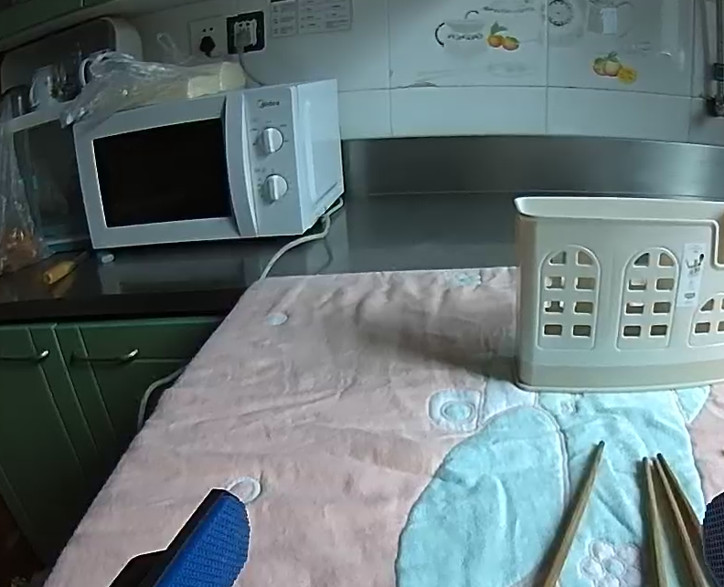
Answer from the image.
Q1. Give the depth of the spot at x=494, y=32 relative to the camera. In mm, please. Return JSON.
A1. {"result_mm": 1072}

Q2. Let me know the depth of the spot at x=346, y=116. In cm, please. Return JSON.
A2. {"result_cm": 118.9}

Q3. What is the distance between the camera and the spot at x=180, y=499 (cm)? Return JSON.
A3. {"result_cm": 34.9}

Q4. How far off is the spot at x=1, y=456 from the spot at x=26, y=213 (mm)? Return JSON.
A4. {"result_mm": 504}

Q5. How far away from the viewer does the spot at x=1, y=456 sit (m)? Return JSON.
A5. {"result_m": 1.002}

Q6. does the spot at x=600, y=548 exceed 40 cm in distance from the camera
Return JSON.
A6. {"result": false}

